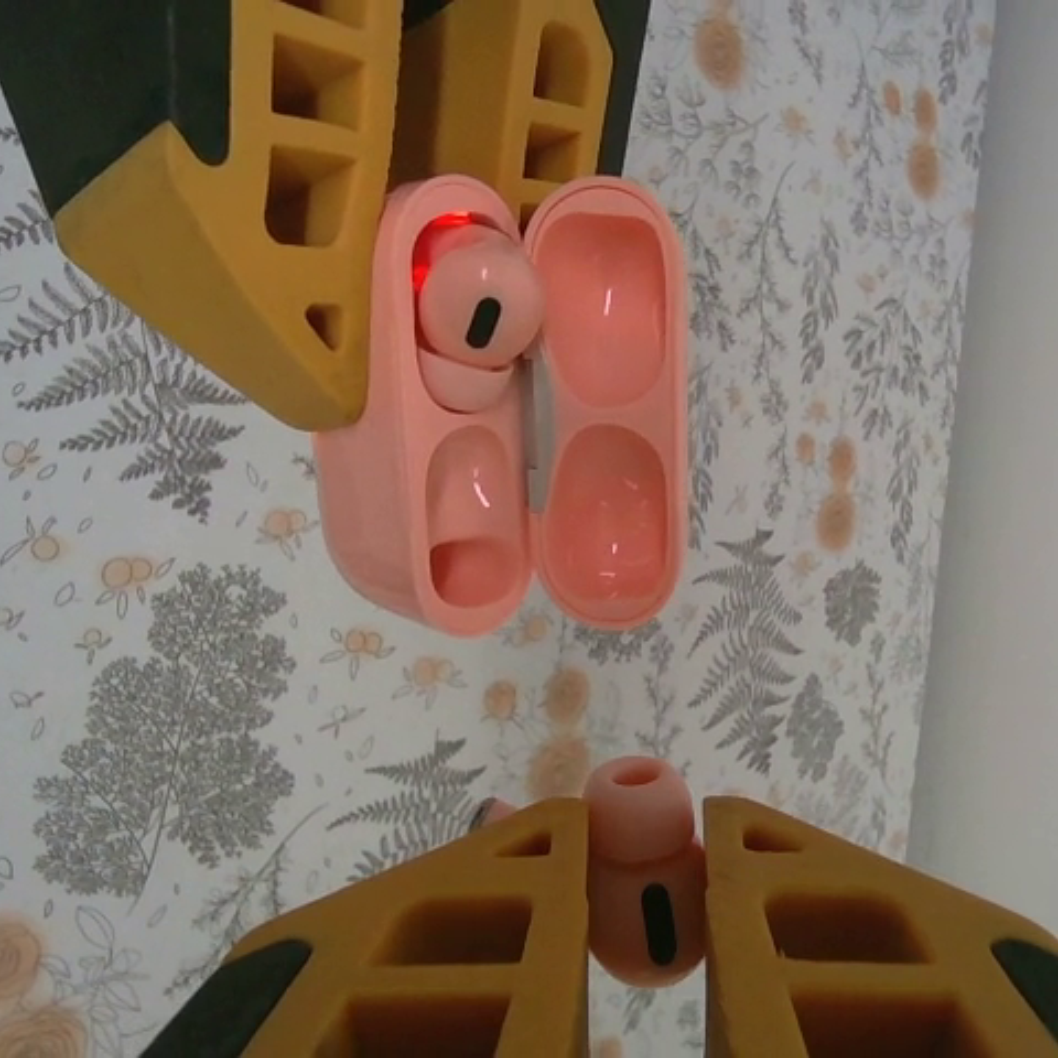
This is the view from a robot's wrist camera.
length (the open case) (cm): 6
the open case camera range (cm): 12
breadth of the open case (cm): 4
